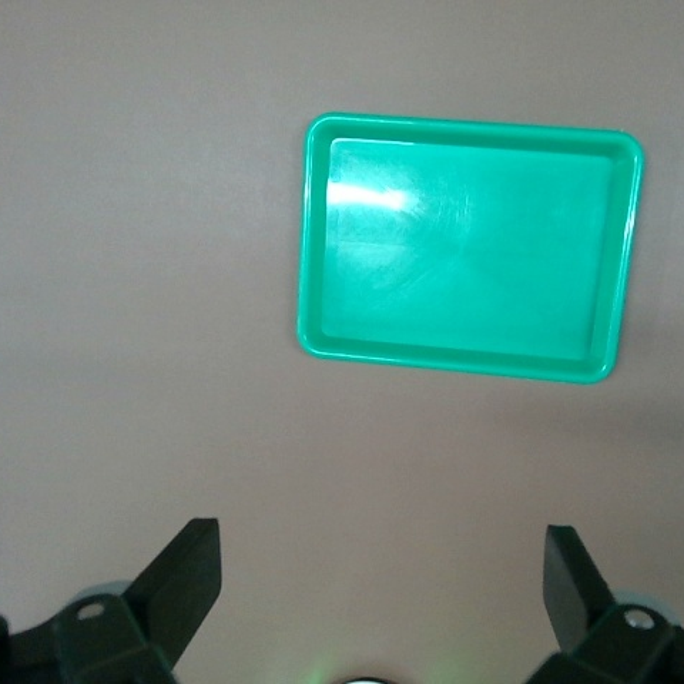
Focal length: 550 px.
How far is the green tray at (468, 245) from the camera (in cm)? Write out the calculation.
Actual span: about 33.6 cm
Opposite edges: (303, 237), (628, 259)
Apparent span = sqrt((628 - 303)^2 + (259 - 237)^2) = 326 px
Distance = focal length * actual span / apparent span = 550 * 33.6 / 326 = 56.7 cm
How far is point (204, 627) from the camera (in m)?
0.699
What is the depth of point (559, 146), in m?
0.551
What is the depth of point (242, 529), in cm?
66.8
